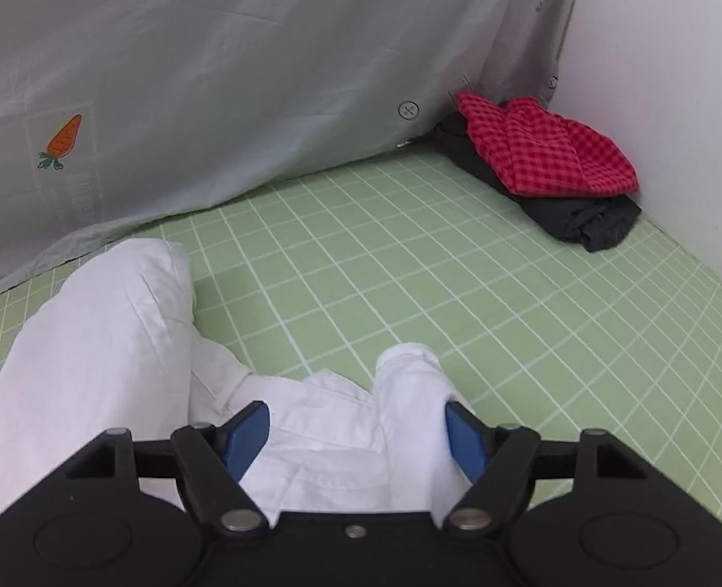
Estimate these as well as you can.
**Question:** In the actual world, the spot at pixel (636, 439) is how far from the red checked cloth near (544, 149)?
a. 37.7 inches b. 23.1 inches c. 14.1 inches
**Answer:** c

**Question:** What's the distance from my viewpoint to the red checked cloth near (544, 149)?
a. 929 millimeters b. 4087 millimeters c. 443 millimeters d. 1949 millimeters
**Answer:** c

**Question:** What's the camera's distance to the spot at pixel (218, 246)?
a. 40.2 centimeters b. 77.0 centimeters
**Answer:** a

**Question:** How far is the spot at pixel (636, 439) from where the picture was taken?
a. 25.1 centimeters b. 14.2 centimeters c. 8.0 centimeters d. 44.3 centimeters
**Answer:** a

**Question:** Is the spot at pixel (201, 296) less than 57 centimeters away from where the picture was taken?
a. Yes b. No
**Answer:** a

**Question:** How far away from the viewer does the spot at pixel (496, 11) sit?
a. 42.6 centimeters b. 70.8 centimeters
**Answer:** a

